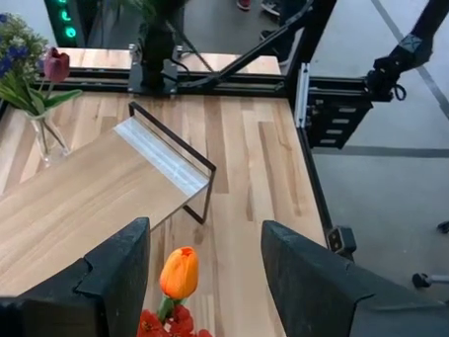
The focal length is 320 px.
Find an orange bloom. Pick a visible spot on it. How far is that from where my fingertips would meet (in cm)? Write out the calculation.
Where the fingertips would meet: at (211, 236), depth ≈ 11.0 cm
Orange bloom: at (181, 271), depth ≈ 27.0 cm
Forward = object depth − fingertip depth = 27.0 − 11.0 = 16.0 cm
Right of the fingertips ≈ -1.0 cm
Down from the fingertips ≈ 5.7 cm
Straight-line distance = √(forward² + right² + down²) = √(16.0² + (-1.0)² + 5.7²) = 17.0 cm
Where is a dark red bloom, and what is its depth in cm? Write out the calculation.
Pixel: (57, 59)
Edges: (55, 82), (57, 51)
Size in the image = √((57 − 55)² + (82 − 51)²) = 31 px
True size ≈ 4.2 cm
Depth = focal length × true size / size in the image = 320 × 4.2 / 31 = 43.4 cm
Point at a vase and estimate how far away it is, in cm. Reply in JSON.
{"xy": [53, 147], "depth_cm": 72.2}
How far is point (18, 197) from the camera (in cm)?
48.2
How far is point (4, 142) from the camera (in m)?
0.729
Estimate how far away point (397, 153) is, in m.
1.923
